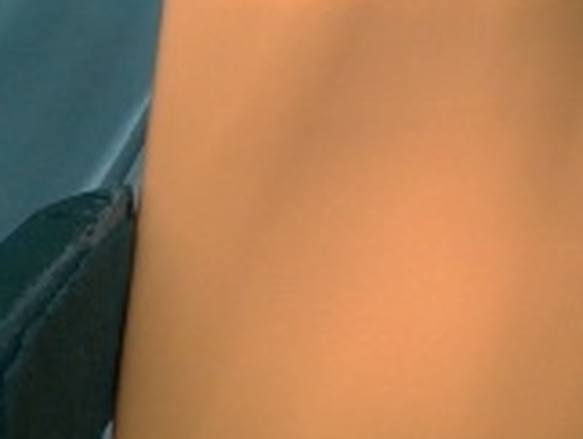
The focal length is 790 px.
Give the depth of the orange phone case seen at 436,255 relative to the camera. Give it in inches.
3 in
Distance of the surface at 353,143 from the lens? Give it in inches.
3 in
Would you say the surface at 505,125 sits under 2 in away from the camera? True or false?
false
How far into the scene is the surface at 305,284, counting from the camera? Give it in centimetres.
8 cm
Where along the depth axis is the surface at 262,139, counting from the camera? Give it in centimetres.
9 cm
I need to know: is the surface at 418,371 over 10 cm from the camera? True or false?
false
